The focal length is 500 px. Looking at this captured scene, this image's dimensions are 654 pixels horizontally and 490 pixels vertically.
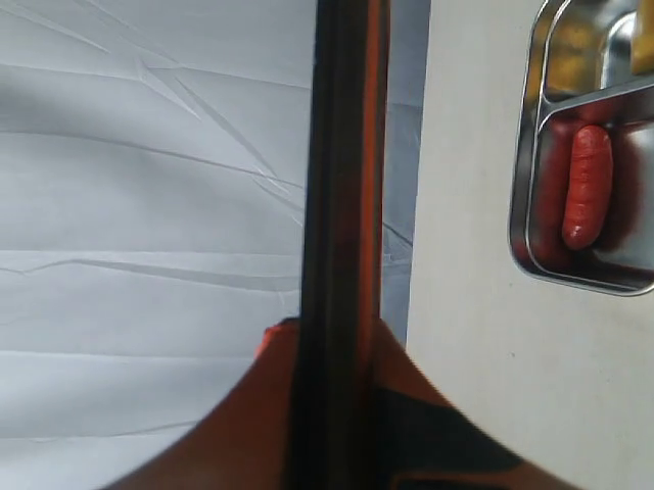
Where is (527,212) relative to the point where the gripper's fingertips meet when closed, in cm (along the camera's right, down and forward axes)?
(15.7, -3.9, 27.8)

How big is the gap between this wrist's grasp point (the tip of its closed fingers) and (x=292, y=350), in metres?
0.03

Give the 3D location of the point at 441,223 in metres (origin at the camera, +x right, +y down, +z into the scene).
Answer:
(0.146, 0.002, 0.631)

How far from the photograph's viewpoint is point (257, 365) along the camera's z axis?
0.304 ft

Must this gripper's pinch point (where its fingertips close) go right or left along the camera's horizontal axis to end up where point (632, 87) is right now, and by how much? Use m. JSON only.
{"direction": "right", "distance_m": 0.191}

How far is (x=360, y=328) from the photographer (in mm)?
87

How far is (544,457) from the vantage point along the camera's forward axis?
42.0 cm

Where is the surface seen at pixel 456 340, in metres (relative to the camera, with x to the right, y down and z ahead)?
(0.147, 0.134, 0.571)

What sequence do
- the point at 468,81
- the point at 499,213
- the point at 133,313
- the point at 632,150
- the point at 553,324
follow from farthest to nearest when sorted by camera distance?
the point at 133,313 > the point at 468,81 > the point at 499,213 > the point at 553,324 > the point at 632,150

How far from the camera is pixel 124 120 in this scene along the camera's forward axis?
69.1 centimetres

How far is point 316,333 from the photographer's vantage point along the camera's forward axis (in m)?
0.09

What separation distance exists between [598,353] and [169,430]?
55.2 cm

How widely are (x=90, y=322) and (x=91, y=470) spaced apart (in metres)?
0.19

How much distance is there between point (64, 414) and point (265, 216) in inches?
14.46

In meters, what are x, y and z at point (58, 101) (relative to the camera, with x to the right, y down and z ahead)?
(-0.350, -0.158, 0.667)

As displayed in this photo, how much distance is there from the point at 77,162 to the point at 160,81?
15.9 centimetres

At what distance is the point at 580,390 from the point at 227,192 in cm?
51.4

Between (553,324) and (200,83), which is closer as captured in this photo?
(553,324)

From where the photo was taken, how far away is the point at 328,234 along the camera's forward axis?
0.09 m

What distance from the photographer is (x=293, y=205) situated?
76.7 cm

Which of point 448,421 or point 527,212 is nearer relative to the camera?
point 448,421

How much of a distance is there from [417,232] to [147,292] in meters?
0.38

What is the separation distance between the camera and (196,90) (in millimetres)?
725

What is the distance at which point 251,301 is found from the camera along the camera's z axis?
2.427 feet

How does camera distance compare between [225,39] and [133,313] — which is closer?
[133,313]

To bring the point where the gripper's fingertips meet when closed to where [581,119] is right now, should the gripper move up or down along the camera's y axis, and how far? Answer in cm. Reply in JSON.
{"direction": "up", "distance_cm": 11.0}

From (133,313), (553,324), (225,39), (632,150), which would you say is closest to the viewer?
(632,150)
